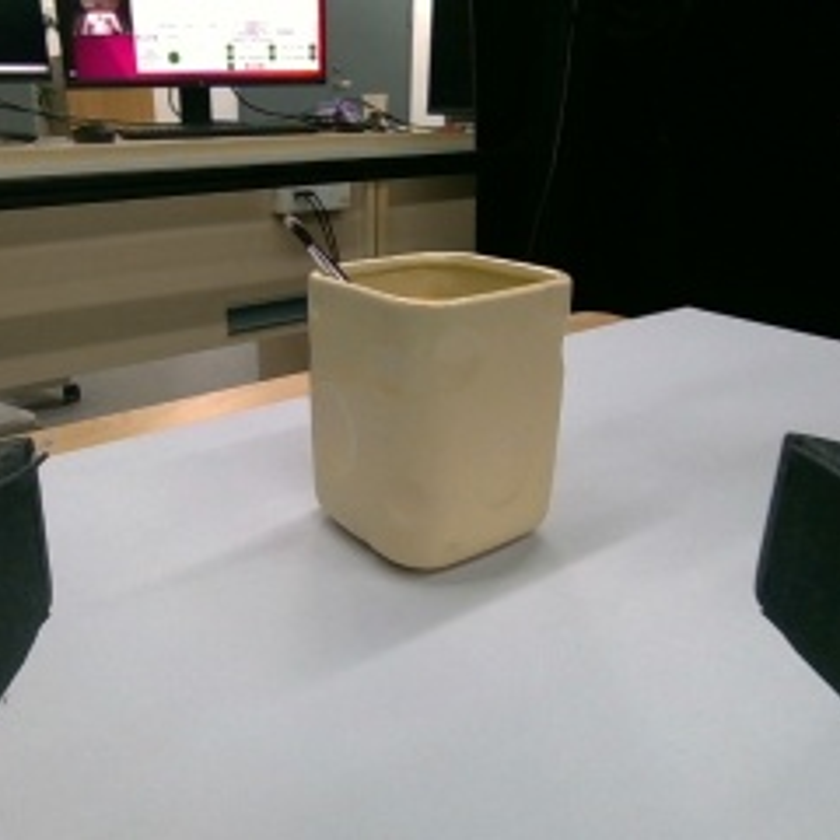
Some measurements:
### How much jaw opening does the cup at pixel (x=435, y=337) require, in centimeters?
Around 10 centimeters across.

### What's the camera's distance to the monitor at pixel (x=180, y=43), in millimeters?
The depth is 1671 millimeters.

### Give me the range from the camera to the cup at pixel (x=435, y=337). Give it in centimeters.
That's 26 centimeters.

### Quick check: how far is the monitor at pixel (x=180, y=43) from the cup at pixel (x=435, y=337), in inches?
66 inches

